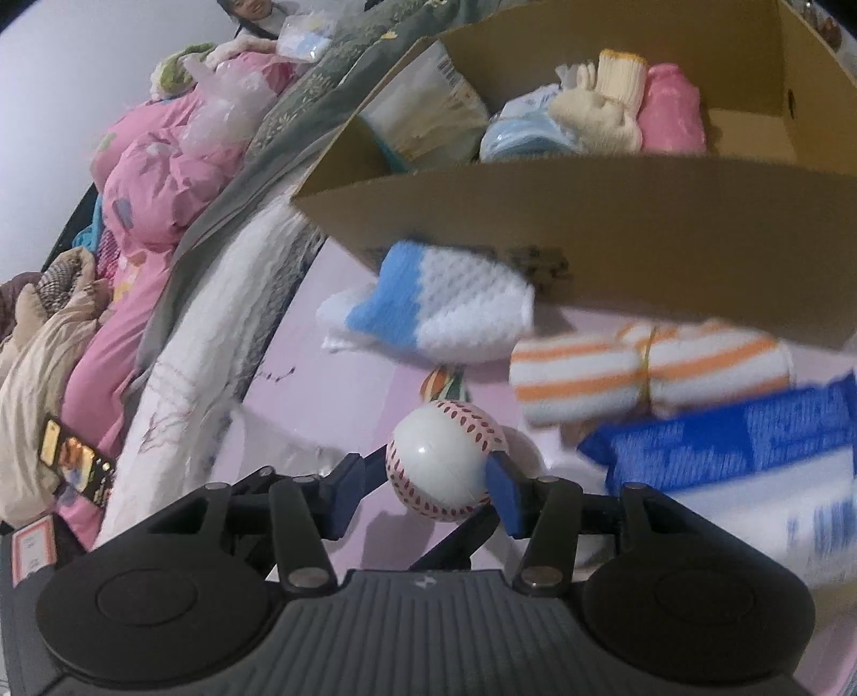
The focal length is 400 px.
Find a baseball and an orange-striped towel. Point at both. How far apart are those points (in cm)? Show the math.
Baseball: pixel (438, 450), depth ≈ 12.6 cm
Orange-striped towel: pixel (572, 378), depth ≈ 15.3 cm
Difference across the image ≈ 5.8 cm
Depth difference = 15.3 − 12.6 = 2.7 cm
Distance = √(difference across the image² + depth difference²) = √(5.8² + 2.7²) = 6.4 cm
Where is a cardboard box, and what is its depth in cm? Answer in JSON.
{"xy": [745, 233], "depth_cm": 10.4}
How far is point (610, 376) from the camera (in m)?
0.15
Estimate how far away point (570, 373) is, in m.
0.15
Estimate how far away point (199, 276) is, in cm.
37.2
